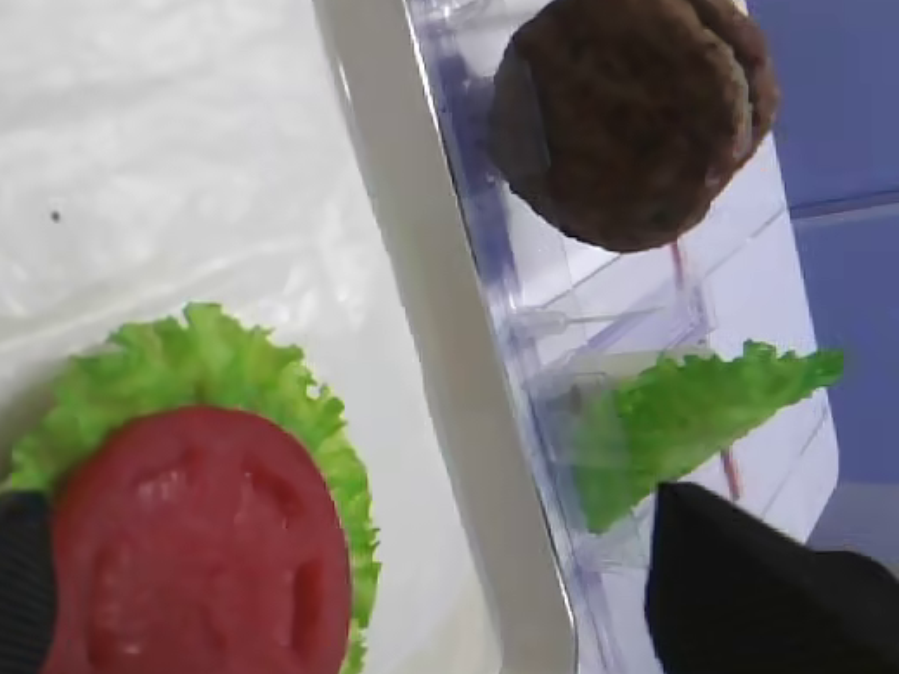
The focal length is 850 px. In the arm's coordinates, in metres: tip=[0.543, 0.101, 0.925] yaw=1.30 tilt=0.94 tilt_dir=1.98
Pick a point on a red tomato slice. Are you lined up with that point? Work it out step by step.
Red tomato slice: at (196, 598)
Going straight down, the gripper lands at: (103, 533)
Offset right in the image ≈ 0.023 m
Offset up in the image ≈ -0.014 m
Image right, in the arm's axes = (cos(yaw), sin(yaw)) = (cos(1.30), sin(1.30)) = (0.267, 0.964)
Image up, in the arm's axes = (-sin(yaw), cos(yaw)) = (-0.964, 0.267)
Move = offset right * image right + offset up * image up = 0.023 * (0.267, 0.964) + (-0.014) * (-0.964, 0.267) = (0.020, 0.018) m
Target = tip + move = (0.543, 0.101) + (0.020, 0.018) = (0.563, 0.119) m
Length of the move = sqrt(0.020^2 + 0.018^2) = 0.027 m
Lined up (within 0.02 m)? 0.027 >= 0.02, so no
